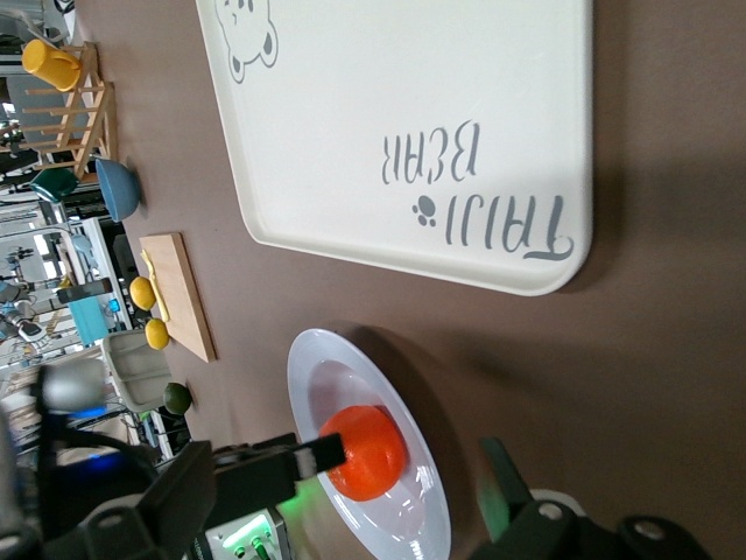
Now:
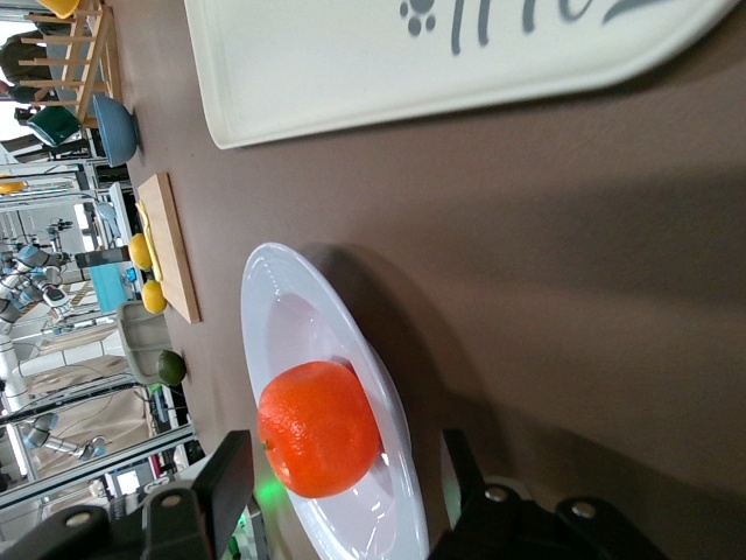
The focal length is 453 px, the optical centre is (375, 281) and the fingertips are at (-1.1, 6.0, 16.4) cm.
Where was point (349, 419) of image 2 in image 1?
[385, 446]
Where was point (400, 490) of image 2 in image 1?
[428, 491]
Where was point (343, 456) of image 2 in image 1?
[381, 471]
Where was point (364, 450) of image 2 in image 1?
[395, 467]
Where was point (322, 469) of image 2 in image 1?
[366, 479]
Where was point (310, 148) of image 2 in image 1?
[343, 265]
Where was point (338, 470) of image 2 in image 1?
[377, 480]
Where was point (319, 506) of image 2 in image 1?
[360, 508]
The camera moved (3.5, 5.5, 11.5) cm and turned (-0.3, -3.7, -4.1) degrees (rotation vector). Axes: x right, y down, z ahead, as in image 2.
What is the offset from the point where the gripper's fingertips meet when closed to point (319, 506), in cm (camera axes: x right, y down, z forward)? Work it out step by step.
Match in image 1: (360, 508)
Lens distortion: small
With the camera's turn undone = (360, 508) rotated by (0.3, 3.7, 4.1) degrees = (373, 504)
Shift in x = 373 - 319 = 54 px
Pixels from centre = 373 - 375 = -2 px
Depth = (focal length · move right - pixels from centre · move ahead) / shift = (453 · 3.5 - (-2) · 11.5) / 54 = (1585.5 - (-23)) / 54 = 1608.5 / 54 = 29.8 cm
Right of the camera = (x - centre x) · depth / focal length = (319 - 375) · 29.8 / 453 = -3.7 cm
Down from the camera = (y - centre y) · depth / focal length = (506 - 281) · 29.8 / 453 = 14.8 cm
From the fingertips = (right, down, depth) - fingertips = (-3.7, 14.8, 29.8) - (-1.1, 6.0, 16.4) = (-2.6, 8.8, 13.4) cm
Would closing now pinch that exact spot? no
